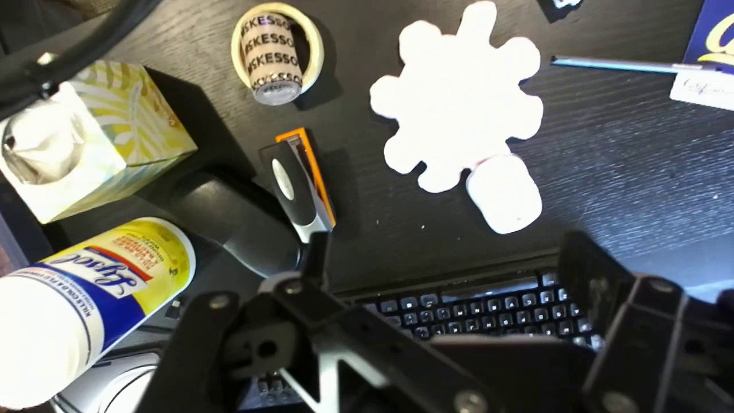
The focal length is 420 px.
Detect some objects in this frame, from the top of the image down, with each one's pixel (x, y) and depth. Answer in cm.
- tape roll: [313, 36], 42.7 cm
- small printed cup: [264, 57], 39.6 cm
- blue pen: [636, 66], 42.0 cm
- white flower-shaped coaster: [456, 101], 43.2 cm
- floral tissue box: [108, 131], 37.1 cm
- black stapler: [291, 167], 40.8 cm
- small white object: [502, 187], 43.1 cm
- black computer mouse: [219, 209], 47.0 cm
- black computer keyboard: [534, 302], 46.2 cm
- Lysol wipes canister: [60, 313], 34.2 cm

